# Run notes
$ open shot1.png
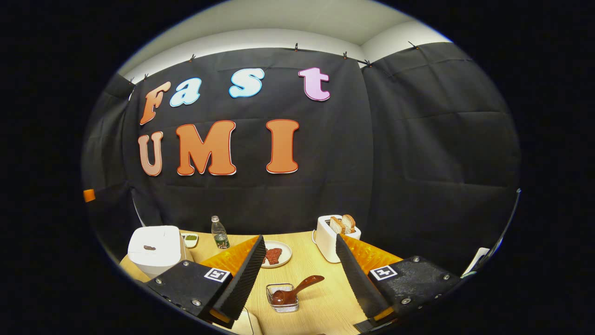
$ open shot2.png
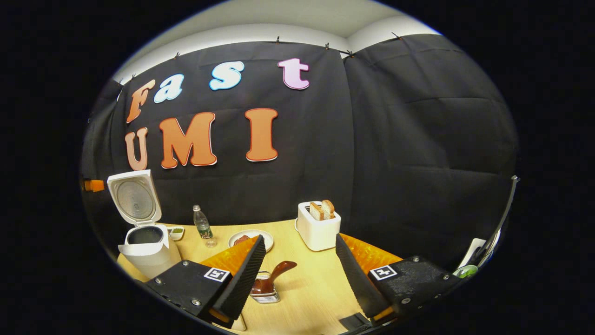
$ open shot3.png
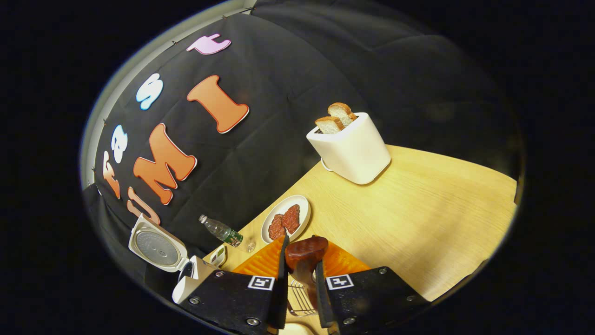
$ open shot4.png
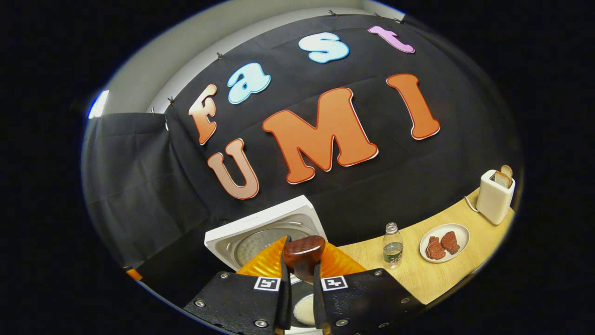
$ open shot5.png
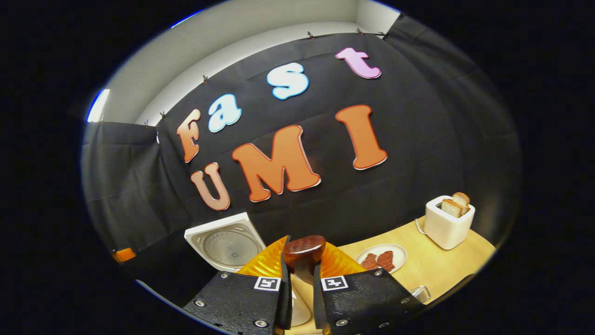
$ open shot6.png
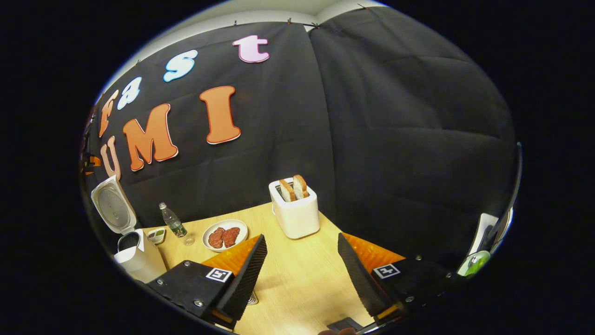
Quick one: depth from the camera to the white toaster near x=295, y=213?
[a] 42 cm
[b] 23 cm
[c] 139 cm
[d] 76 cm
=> a
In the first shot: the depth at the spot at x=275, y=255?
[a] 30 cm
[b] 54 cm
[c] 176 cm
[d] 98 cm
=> b
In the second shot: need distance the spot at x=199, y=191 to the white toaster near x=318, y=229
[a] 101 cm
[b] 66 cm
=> b
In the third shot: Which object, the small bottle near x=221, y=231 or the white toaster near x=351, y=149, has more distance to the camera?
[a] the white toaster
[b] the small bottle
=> b
